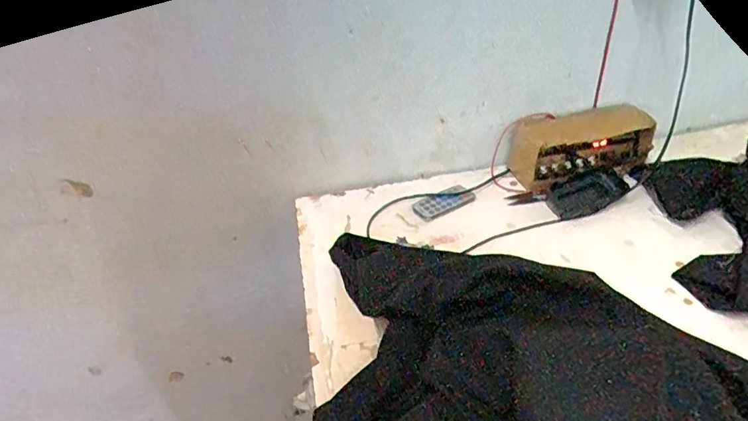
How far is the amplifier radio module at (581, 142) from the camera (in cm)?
65.9
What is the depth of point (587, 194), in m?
0.607
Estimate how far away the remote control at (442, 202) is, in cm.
64.0
